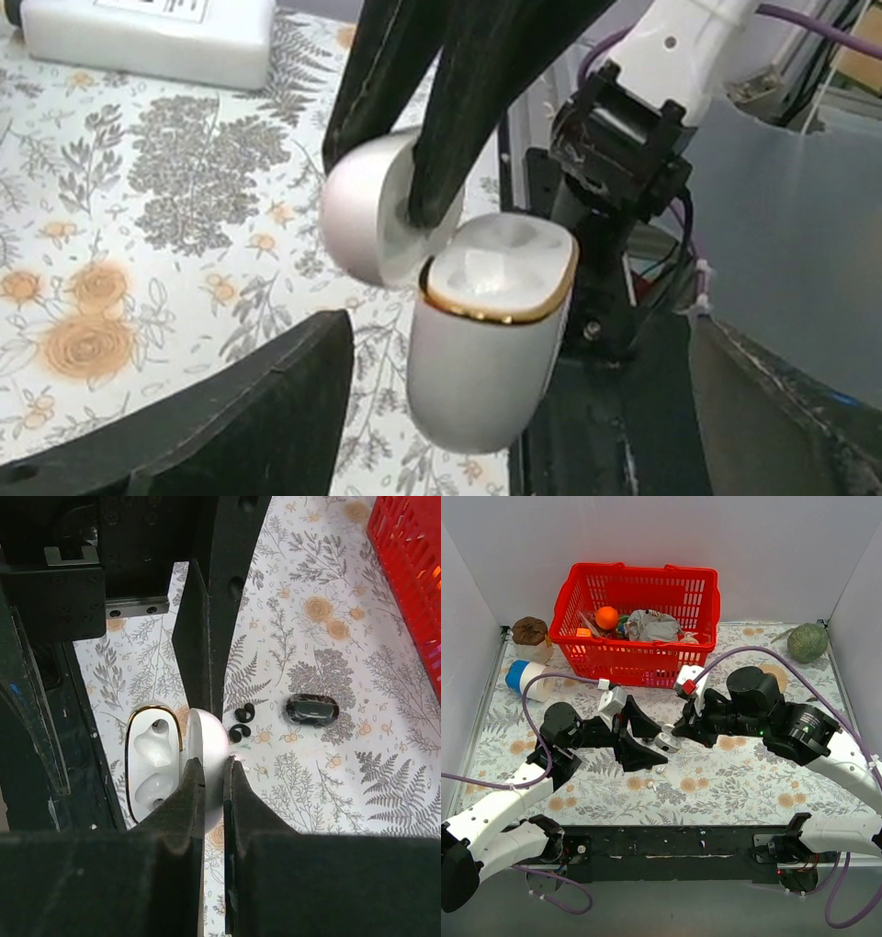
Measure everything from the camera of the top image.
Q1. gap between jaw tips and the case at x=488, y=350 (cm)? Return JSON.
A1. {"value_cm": 3.4}

